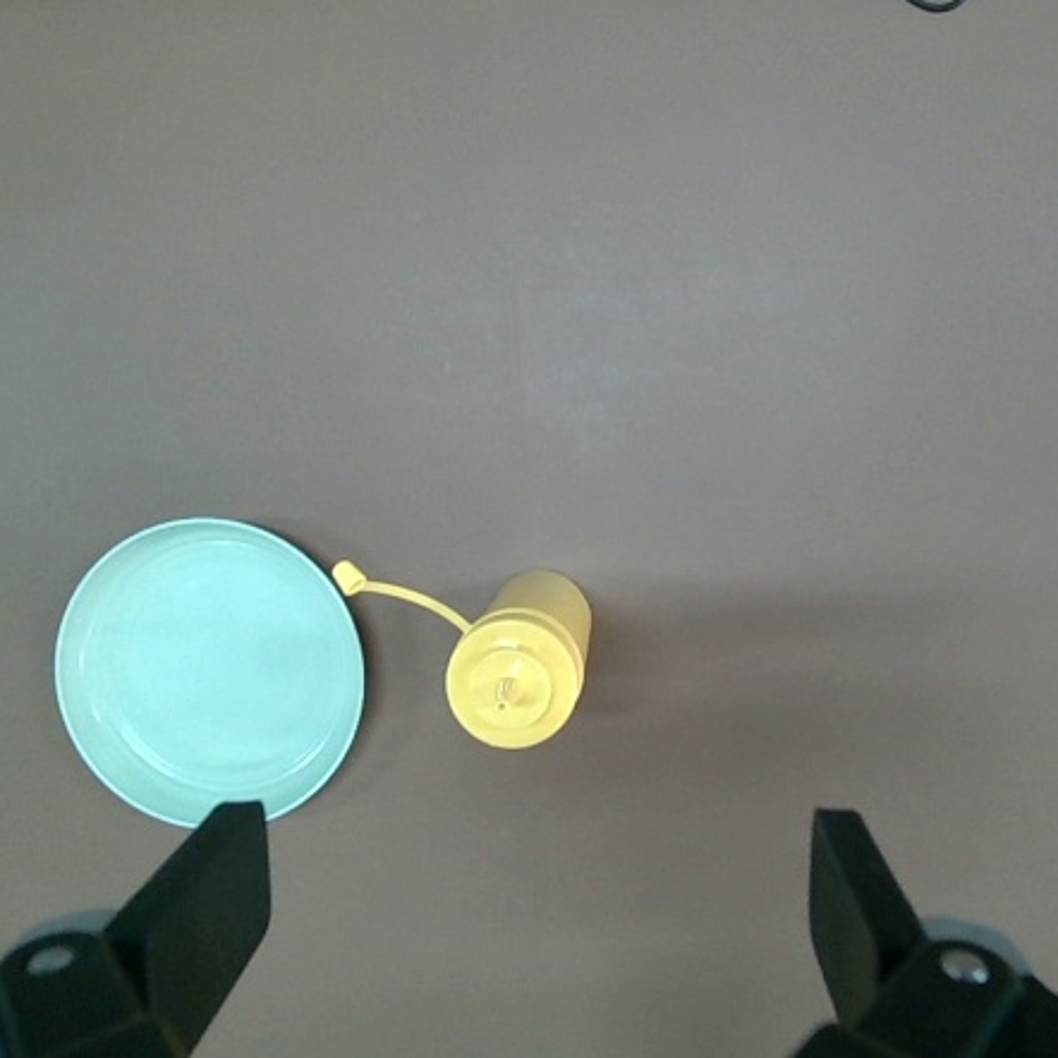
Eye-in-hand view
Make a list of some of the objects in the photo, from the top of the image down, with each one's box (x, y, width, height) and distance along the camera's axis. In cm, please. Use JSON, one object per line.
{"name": "light blue plate", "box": [55, 519, 309, 307], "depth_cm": 59.7}
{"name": "yellow bottle", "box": [333, 563, 258, 186], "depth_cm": 42.2}

